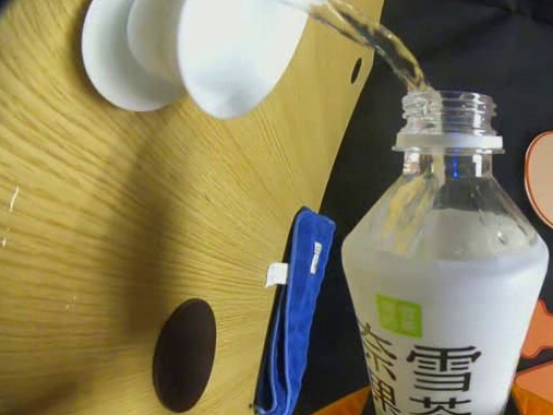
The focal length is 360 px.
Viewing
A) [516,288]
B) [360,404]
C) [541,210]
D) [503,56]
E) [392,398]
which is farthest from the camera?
[503,56]

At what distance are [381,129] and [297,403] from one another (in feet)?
1.652

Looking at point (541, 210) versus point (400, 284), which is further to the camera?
point (541, 210)

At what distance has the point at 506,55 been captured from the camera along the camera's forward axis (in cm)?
51.1

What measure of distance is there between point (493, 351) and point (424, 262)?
0.033 meters

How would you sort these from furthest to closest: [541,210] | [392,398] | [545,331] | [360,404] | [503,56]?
1. [503,56]
2. [541,210]
3. [545,331]
4. [360,404]
5. [392,398]

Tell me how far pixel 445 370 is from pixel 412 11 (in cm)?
75.9

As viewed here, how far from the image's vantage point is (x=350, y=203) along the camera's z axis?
51.4 cm

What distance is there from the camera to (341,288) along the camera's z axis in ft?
1.504

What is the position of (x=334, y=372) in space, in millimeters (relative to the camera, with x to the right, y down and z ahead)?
(59, 248, 415)

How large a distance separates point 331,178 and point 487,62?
40.2 centimetres

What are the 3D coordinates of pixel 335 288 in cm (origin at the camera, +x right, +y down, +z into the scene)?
(7.8, 12.6, 46.2)

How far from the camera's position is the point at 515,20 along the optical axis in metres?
0.496

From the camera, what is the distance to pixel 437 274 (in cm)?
6.4

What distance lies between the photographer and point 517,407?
0.078 metres

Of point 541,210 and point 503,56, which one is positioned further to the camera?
point 503,56

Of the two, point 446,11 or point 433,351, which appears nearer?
point 433,351

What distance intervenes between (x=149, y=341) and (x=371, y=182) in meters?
0.423

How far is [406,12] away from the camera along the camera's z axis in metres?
0.593

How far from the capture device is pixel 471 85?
1.776ft

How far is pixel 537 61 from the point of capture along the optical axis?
48.4cm

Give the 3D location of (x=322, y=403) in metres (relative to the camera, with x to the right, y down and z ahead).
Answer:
(0.035, 0.297, 0.405)
